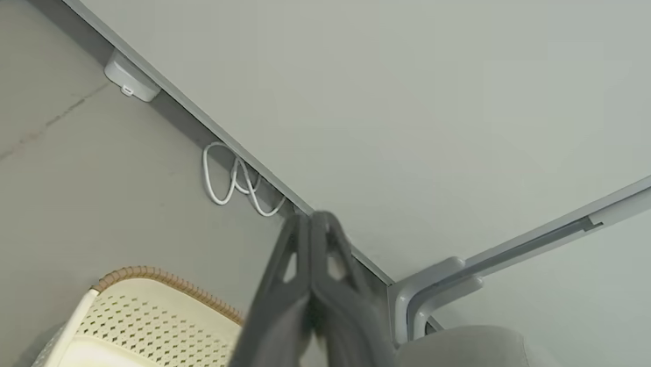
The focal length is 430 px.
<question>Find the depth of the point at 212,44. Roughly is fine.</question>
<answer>~27in</answer>
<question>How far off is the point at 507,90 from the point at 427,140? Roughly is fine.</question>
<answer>~6in</answer>
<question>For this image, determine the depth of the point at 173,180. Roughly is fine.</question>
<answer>~29in</answer>
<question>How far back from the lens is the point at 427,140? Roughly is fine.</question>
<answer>~30in</answer>
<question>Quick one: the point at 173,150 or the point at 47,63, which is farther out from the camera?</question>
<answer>the point at 173,150</answer>
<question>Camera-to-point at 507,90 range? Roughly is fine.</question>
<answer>~27in</answer>
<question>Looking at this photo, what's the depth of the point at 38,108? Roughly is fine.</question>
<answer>~24in</answer>
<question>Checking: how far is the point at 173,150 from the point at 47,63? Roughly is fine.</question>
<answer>~9in</answer>
